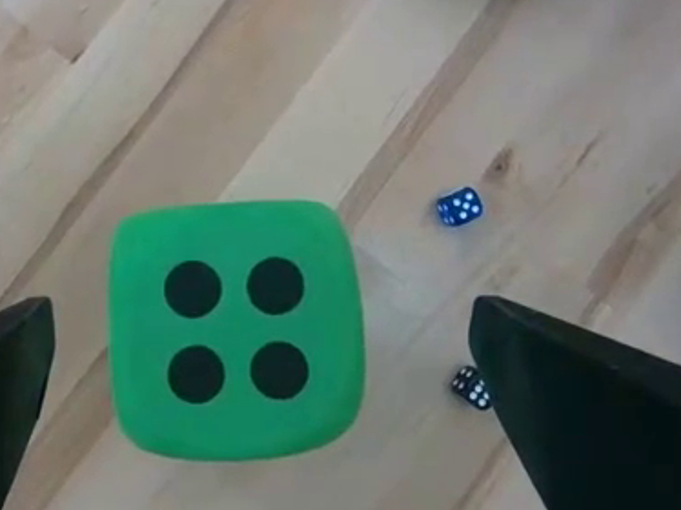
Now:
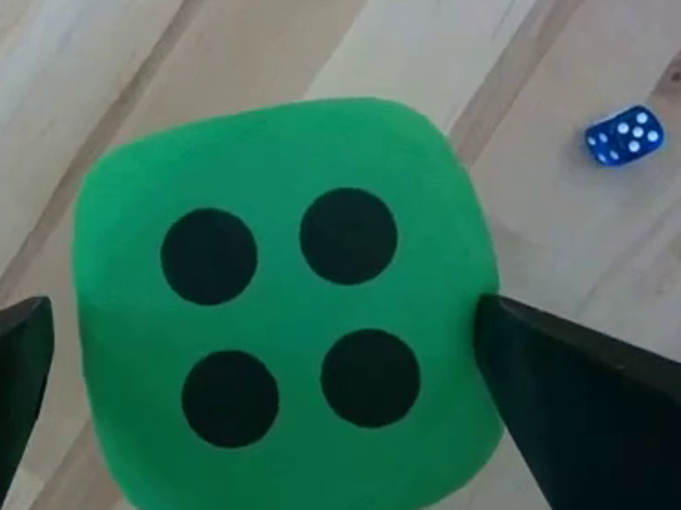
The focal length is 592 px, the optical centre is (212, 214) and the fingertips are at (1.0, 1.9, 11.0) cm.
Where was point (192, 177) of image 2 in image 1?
[187, 240]
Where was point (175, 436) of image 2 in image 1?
[161, 394]
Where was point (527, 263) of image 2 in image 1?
[393, 290]
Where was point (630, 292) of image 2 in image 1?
[459, 315]
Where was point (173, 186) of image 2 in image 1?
[176, 243]
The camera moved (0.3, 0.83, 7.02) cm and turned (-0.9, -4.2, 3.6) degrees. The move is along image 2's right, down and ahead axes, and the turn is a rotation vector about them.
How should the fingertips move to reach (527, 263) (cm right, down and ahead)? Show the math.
In image 1: (393, 290)
Lens distortion: small
With the camera's turn undone = (393, 290) rotated by (0.9, 4.2, -3.6) degrees = (446, 269)
Disparity in x = 446 − 527 = -81 px
Pixels from centre = 446 − 212 = 234 px
Depth = (focal length × move right − pixels from centre × move ahead) / disparity = (592 × 0.3 − 234 × 7.02) / (-81) = (177.6 − 1642.68) / (-81) = -1465.08 / (-81) = 18.1 cm
Right of the camera = (x − centre x) × depth / focal length = (527 − 212) × 18.1 / 592 = 9.6 cm
Down from the camera = (y − centre y) × depth / focal length = (263 − 214) × 18.1 / 592 = 1.5 cm
From the fingertips = (right, down, depth) − fingertips = (9.6, 1.5, 18.1) − (1.0, 1.9, 11.0) = (8.6, -0.4, 7.1) cm
Between the fingers? no
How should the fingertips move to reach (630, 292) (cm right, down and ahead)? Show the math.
In image 1: (459, 315)
Lens distortion: small
With the camera's turn undone = (459, 315) rotated by (0.9, 4.2, -3.6) degrees = (517, 291)
Disparity in x = 517 − 630 = -113 px
Pixels from centre = 517 − 212 = 305 px
Depth = (focal length × move right − pixels from centre × move ahead) / disparity = (592 × 0.3 − 305 × 7.02) / (-113) = (177.6 − 2141.1) / (-113) = -1963.5 / (-113) = 17.4 cm
Right of the camera ≈ 12.5 cm
Down from the camera ≈ 2.3 cm
From the fingertips = (right, down, depth) − fingertips = (12.5, 2.3, 17.4) − (1.0, 1.9, 11.0) = (11.5, 0.4, 6.4) cm
Between the fingers? no
